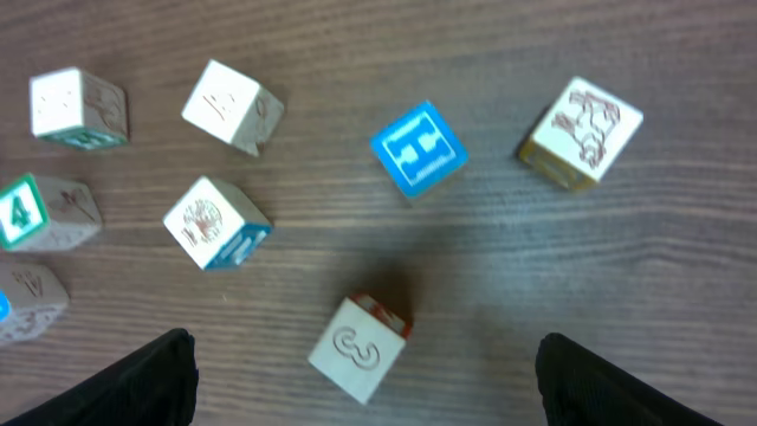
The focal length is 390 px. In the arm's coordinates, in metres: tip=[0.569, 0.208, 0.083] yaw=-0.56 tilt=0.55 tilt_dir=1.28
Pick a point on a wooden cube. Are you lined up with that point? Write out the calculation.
Wooden cube: pixel (361, 343)
Spot straight below the gripper: (406, 304)
Gap right in the image ≈ -0.016 m
Gap up in the image ≈ -0.012 m
Image right, in the arm's axes = (cos(yaw), sin(yaw)) = (cos(-0.56), sin(-0.56)) = (0.847, -0.531)
Image up, in the arm's axes = (-sin(yaw), cos(yaw)) = (0.531, 0.847)
Move = gap right · image right + gap up · image up = -0.016 · (0.847, -0.531) + (-0.012) · (0.531, 0.847) = (-0.020, -0.002) m
Target = tip + move = (0.569, 0.208) + (-0.020, -0.002) = (0.549, 0.206) m
Distance to move = √((-0.020)² + (-0.002)²) = 0.02010 m
Lined up (within 0.02 m)? 0.02010 ≥ 0.02, so no
